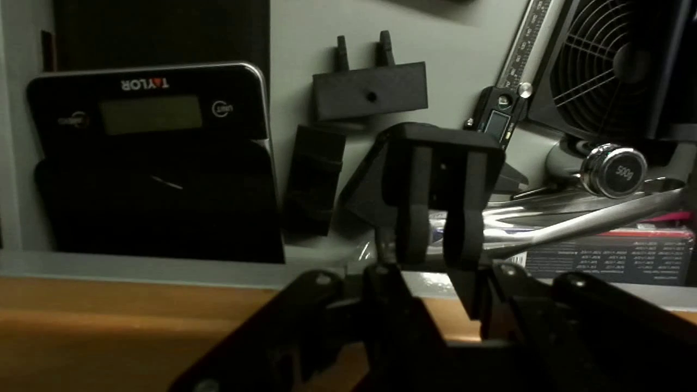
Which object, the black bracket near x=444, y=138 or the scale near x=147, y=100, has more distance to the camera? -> The scale.
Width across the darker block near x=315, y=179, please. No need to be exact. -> 4 cm.
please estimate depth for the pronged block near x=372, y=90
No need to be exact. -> 27 cm.
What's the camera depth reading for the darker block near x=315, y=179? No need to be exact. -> 28 cm.
